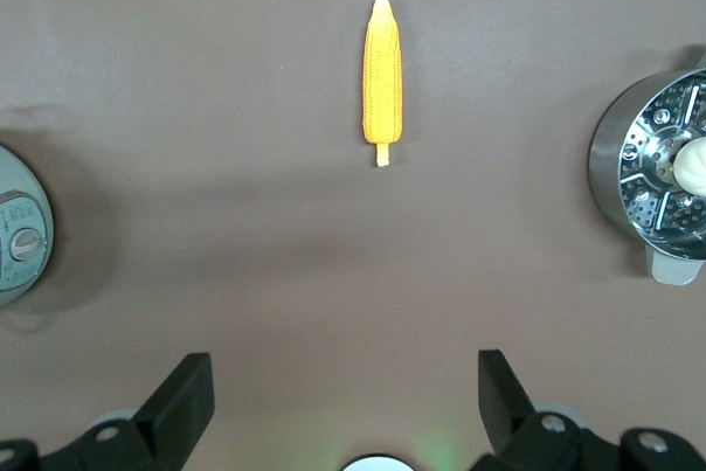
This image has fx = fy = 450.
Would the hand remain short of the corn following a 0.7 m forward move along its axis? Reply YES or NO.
NO

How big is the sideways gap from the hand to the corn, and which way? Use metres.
right 0.022 m

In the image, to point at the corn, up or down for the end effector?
up

